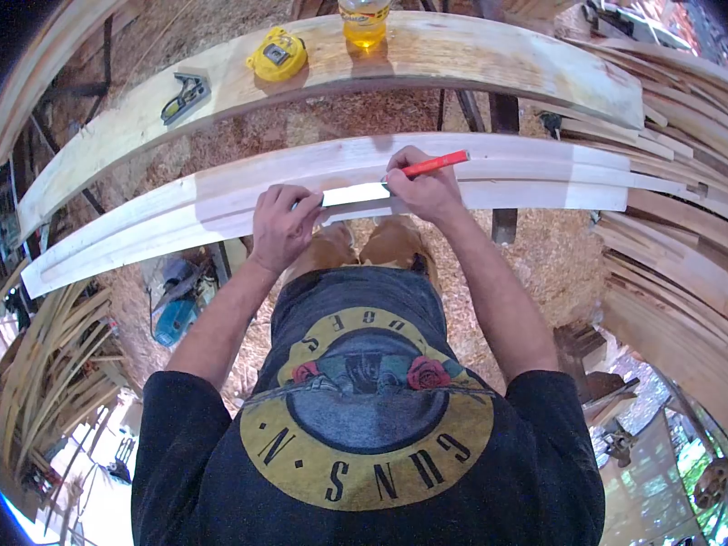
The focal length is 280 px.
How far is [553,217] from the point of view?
122.0 cm

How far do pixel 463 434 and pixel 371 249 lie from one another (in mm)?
585

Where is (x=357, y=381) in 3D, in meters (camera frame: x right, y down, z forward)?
(-0.007, 0.101, 0.251)

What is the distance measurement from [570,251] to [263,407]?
5.444ft

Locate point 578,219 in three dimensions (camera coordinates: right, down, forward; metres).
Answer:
(1.170, -0.314, 1.193)

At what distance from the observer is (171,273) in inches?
26.63

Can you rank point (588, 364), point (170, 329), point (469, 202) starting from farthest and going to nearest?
1. point (588, 364)
2. point (170, 329)
3. point (469, 202)

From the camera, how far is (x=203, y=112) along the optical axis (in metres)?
0.337

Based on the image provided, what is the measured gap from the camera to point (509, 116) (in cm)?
40.6

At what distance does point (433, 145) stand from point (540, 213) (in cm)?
114.6

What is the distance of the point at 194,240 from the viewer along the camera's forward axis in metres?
0.466

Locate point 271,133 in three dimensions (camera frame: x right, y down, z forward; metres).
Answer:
(-0.416, -0.622, 1.088)

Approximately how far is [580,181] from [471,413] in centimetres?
49.0

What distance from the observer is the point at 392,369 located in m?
0.262

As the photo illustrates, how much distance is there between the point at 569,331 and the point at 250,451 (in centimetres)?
189.0

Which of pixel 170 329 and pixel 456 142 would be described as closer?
pixel 456 142

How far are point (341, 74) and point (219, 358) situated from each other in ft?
1.389

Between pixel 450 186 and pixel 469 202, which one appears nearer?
pixel 450 186

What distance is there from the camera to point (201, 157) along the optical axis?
1111mm

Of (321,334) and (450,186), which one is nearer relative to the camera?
(321,334)

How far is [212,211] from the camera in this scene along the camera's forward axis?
439 millimetres

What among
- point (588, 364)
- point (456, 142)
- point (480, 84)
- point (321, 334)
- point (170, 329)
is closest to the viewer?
point (321, 334)

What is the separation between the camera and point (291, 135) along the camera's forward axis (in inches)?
42.90
